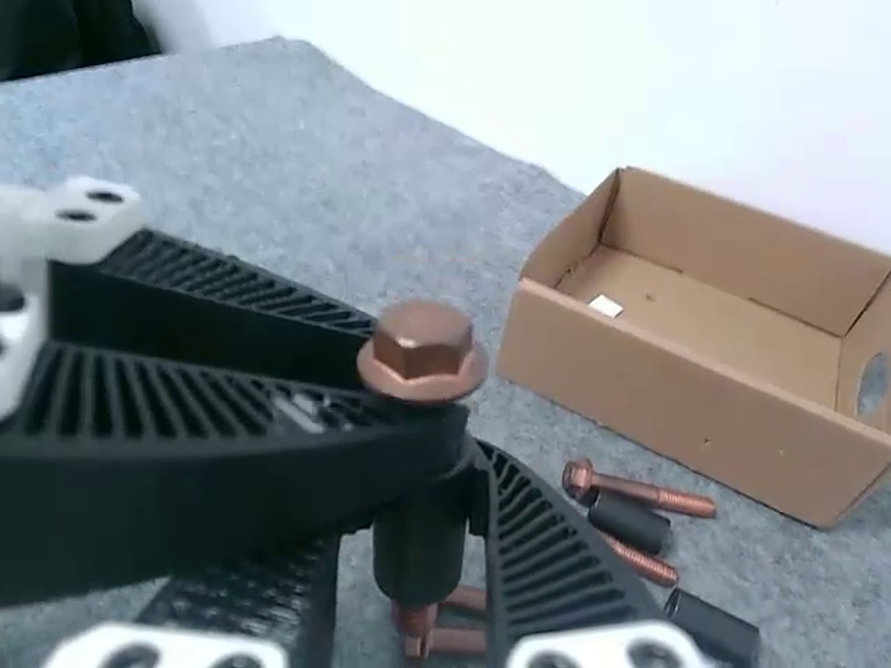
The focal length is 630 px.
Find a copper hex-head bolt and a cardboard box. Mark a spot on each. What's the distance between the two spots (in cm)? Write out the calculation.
Copper hex-head bolt: pixel (422, 355), depth ≈ 10.3 cm
Cardboard box: pixel (738, 348), depth ≈ 41.0 cm
Difference across the image ≈ 18.8 cm
Depth difference = 41.0 - 10.3 = 30.7 cm
Total distance = √(difference across the image² + depth difference²) = √(18.8² + 30.7²) = 36.0 cm
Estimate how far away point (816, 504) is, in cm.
30.1
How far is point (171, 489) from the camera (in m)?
0.075
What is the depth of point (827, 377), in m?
0.399
